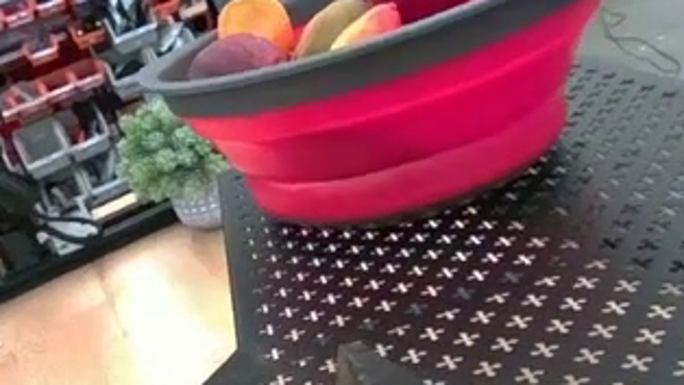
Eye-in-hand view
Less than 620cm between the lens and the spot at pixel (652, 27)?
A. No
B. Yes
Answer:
B. Yes
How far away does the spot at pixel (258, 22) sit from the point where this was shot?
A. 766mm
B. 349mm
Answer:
B. 349mm
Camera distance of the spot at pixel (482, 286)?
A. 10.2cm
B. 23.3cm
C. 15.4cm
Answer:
B. 23.3cm
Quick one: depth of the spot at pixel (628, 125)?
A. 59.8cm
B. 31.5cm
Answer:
B. 31.5cm
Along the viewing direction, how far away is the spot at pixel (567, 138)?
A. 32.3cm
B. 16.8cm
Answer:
A. 32.3cm
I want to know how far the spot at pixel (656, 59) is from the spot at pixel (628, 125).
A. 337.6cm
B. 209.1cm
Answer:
A. 337.6cm
